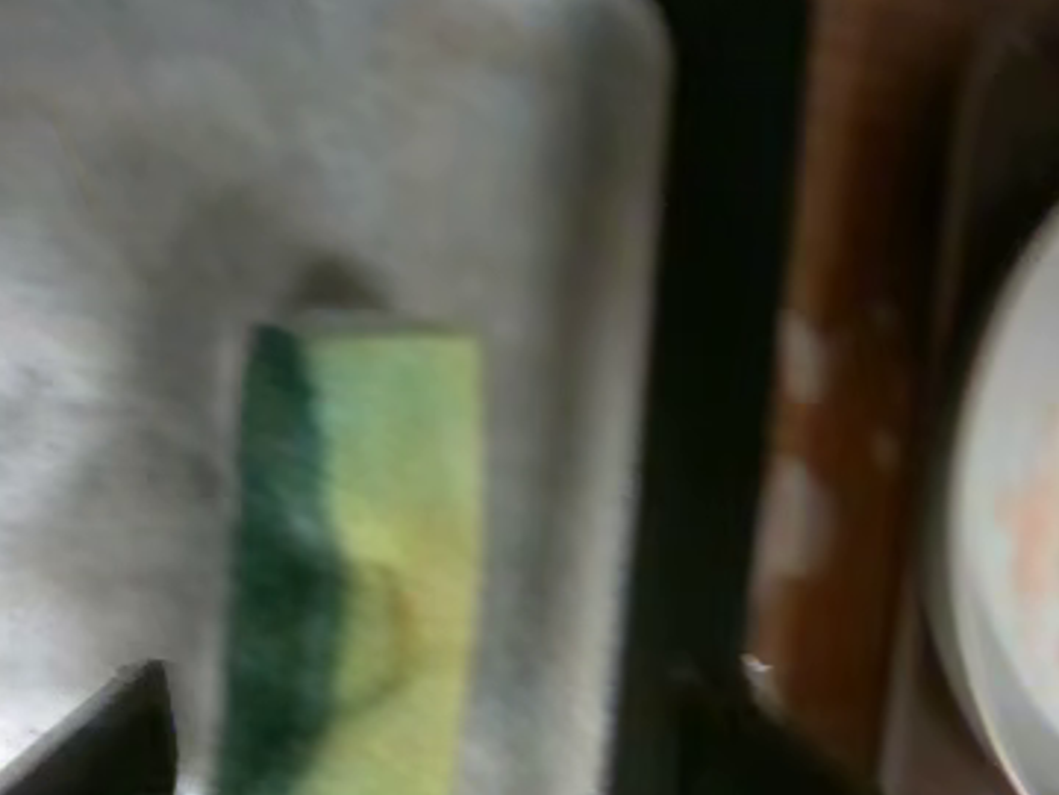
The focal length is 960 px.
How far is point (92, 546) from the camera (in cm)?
17.3
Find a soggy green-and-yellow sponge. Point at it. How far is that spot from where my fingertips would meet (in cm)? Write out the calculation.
Where the fingertips would meet: pixel (422, 709), depth ≈ 9.5 cm
Soggy green-and-yellow sponge: pixel (360, 416), depth ≈ 13.4 cm
Ahead = object depth - fingertip depth = 13.4 - 9.5 = 3.9 cm
Right of the fingertips ≈ -0.9 cm
Down from the fingertips ≈ -2.7 cm
Straight-line distance = √(ahead² + right² + down²) = √(3.9² + (-0.9)² + (-2.7)²) = 4.8 cm
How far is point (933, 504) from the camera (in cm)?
21.3
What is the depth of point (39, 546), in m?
0.17
